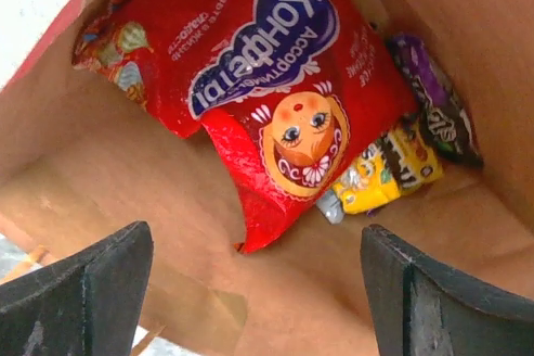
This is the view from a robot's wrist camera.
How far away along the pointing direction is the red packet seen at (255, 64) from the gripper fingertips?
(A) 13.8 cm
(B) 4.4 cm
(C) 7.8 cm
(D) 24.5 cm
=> (A)
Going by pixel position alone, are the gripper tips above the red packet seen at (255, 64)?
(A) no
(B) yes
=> (A)
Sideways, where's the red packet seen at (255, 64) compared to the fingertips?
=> Left: 0.8 cm.
